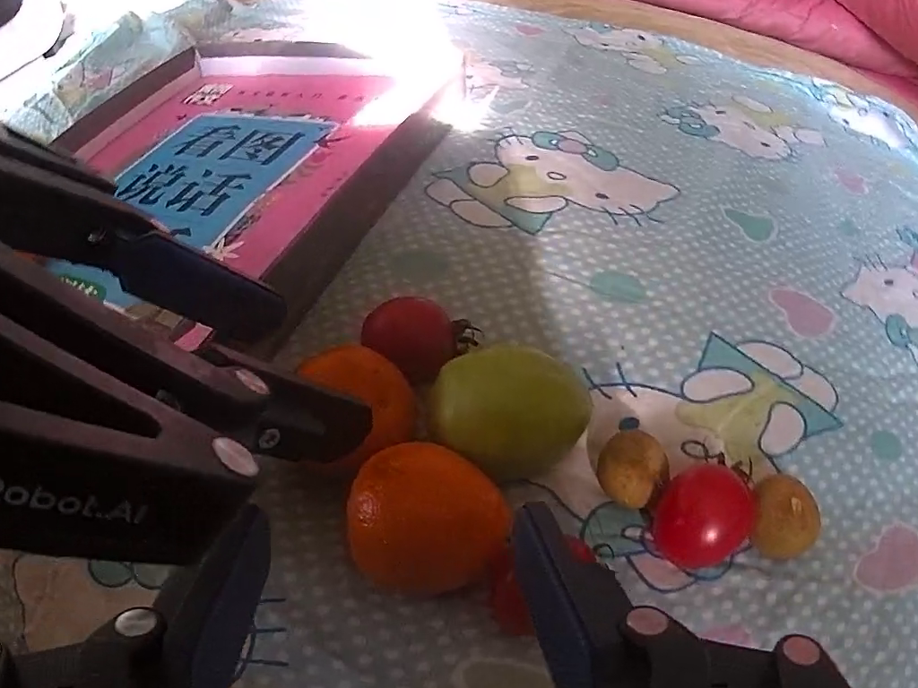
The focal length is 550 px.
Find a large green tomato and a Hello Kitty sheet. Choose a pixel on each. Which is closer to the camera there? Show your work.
Large green tomato: at (506, 407), depth: about 15.0 cm
Hello Kitty sheet: at (766, 277), depth: about 20.7 cm
Comparison: 15.0 < 20.7
Answer: large green tomato
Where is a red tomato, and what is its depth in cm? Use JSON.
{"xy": [705, 511], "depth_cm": 13.2}
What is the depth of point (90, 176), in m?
0.127
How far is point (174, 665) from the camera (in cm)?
6.6
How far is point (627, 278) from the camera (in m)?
0.212
